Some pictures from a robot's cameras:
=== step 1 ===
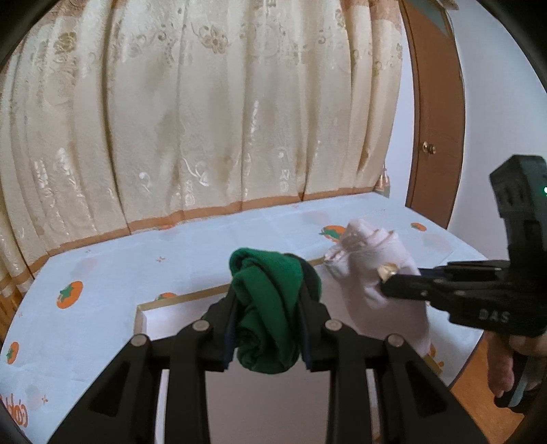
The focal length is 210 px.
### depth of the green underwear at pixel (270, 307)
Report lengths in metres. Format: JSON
{"estimate_m": 0.087}

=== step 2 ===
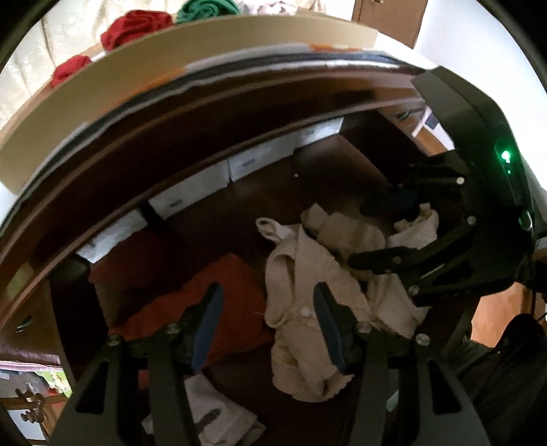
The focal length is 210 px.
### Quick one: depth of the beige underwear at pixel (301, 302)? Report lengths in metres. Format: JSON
{"estimate_m": 0.154}

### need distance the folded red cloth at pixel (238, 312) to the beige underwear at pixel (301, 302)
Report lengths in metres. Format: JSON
{"estimate_m": 0.049}

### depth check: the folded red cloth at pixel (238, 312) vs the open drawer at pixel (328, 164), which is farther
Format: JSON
{"estimate": "open drawer"}

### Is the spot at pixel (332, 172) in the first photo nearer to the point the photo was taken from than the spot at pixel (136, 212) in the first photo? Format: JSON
{"estimate": false}

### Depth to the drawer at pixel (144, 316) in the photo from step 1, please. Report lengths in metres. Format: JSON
{"estimate_m": 0.246}

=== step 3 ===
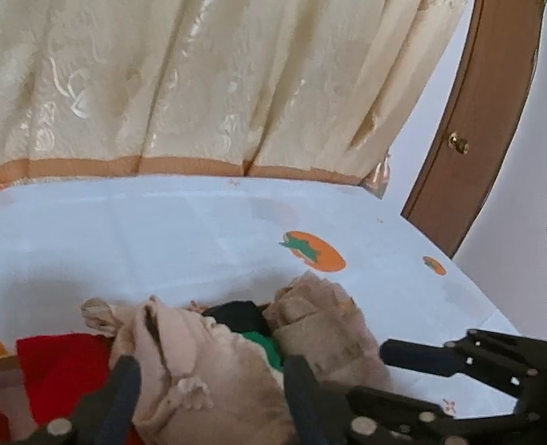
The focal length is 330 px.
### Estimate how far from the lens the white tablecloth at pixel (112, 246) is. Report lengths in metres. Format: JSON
{"estimate_m": 0.303}

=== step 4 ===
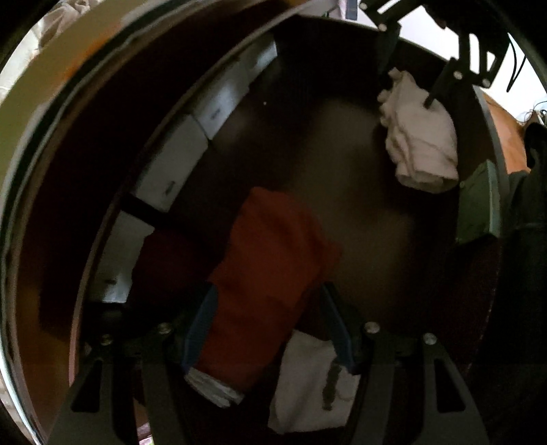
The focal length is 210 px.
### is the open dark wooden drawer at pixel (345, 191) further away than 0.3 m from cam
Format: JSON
{"estimate": false}

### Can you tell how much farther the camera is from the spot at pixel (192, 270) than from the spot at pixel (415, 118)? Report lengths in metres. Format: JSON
{"estimate_m": 0.063}

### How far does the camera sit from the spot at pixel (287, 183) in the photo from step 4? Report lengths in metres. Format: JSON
{"estimate_m": 0.191}

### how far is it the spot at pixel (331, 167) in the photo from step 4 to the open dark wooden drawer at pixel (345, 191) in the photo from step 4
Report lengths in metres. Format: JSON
{"estimate_m": 0.029}

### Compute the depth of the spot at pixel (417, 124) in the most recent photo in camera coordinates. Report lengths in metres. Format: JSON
{"estimate_m": 0.121}

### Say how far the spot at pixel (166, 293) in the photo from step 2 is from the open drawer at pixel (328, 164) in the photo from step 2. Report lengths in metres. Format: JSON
{"estimate_m": 0.251}

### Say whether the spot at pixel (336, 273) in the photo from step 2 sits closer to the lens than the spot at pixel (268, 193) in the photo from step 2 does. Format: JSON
{"estimate": true}

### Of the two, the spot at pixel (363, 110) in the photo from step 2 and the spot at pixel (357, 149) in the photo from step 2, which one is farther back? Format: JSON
{"estimate": "spot at pixel (357, 149) in the photo from step 2"}

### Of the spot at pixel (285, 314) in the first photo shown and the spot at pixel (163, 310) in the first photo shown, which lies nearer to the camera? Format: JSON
{"estimate": "spot at pixel (285, 314) in the first photo shown"}

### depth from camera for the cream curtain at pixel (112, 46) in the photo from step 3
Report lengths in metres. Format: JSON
{"estimate_m": 0.324}

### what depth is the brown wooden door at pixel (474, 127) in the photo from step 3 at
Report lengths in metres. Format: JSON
{"estimate_m": 1.036}

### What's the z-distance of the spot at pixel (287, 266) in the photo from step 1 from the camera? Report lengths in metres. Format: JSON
{"estimate_m": 0.105}

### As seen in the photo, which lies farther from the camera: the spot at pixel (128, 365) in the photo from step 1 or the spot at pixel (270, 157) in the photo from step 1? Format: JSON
{"estimate": "spot at pixel (270, 157) in the photo from step 1"}

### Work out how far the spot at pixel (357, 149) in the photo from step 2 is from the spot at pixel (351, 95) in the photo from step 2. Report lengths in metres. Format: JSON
{"estimate_m": 0.169}

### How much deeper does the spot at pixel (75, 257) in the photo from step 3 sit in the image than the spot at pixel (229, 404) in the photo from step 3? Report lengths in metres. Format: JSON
{"estimate_m": 0.154}

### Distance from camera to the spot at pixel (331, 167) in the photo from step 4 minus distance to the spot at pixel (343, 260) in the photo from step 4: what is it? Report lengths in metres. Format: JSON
{"estimate_m": 0.025}

